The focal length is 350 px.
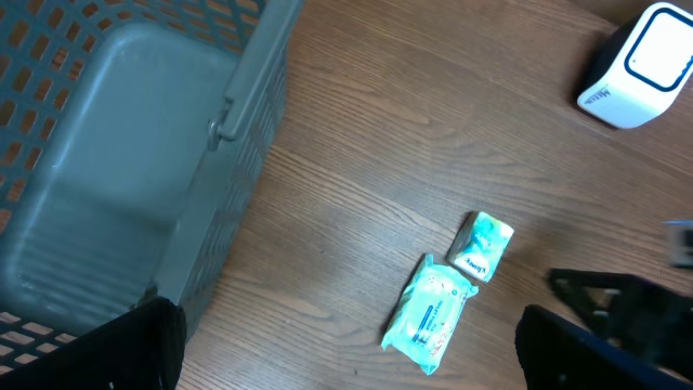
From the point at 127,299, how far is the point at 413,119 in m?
0.411

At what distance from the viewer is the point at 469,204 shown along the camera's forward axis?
46.2cm

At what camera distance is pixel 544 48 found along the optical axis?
49.2 centimetres

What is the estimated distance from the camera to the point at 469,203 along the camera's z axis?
0.462 metres

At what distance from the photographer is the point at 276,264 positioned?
437 millimetres

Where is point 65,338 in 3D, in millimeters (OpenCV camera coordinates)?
(-312, 157, 383)

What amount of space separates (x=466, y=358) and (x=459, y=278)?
0.106 m

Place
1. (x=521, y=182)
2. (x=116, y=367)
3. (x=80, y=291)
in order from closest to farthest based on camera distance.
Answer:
1. (x=116, y=367)
2. (x=80, y=291)
3. (x=521, y=182)

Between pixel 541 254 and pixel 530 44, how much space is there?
0.291m

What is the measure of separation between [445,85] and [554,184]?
0.658 ft

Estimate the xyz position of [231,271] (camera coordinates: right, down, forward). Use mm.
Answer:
(-145, 93, 432)

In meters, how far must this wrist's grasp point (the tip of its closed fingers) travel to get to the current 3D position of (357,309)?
0.361

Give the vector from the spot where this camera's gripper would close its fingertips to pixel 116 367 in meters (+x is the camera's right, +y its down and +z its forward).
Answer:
(-0.047, 0.002, -0.023)

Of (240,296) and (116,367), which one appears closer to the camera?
(116,367)

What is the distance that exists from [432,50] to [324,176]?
0.749 feet

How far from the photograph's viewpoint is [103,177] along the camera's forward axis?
0.410 m

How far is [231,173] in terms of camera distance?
0.615ft

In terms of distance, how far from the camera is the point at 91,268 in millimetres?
401

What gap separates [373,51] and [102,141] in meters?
0.355

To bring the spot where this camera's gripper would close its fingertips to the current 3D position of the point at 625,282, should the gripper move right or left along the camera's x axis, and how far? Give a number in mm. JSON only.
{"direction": "right", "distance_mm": 237}

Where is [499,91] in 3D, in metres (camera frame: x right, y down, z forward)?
(0.207, -0.144, 0.480)

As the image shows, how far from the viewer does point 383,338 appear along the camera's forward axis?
41.9cm

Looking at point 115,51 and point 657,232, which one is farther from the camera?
point 657,232

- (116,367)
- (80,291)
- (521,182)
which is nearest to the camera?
(116,367)

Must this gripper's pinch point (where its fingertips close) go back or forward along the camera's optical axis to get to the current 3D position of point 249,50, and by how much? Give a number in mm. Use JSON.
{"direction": "forward", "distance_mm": 89}

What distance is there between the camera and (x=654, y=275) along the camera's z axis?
1.551ft
